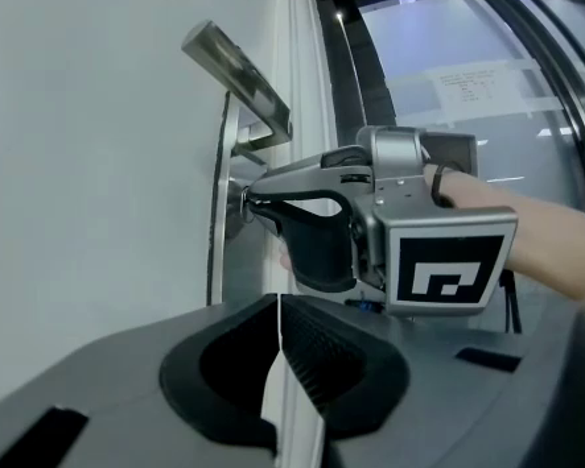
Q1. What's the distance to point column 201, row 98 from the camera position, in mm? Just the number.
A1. 145

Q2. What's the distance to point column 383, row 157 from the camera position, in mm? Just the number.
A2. 100

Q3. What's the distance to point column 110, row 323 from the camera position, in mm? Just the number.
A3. 93

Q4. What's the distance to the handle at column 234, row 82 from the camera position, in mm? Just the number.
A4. 106

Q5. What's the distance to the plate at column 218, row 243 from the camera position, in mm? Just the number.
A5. 169

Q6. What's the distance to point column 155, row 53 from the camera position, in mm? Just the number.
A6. 96

